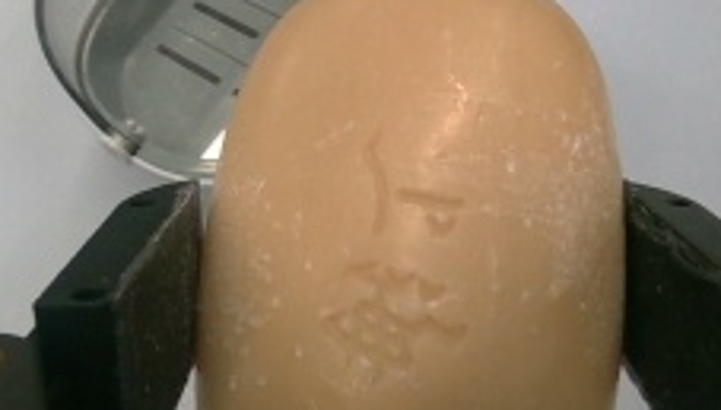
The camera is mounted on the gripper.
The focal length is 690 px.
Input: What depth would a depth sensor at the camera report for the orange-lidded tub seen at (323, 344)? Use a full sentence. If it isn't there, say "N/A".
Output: N/A
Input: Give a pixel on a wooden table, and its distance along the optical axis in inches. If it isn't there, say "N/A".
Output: N/A
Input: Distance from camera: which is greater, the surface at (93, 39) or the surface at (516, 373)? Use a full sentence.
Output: Of the surface at (93, 39) and the surface at (516, 373), the more remote from the camera is the surface at (93, 39).
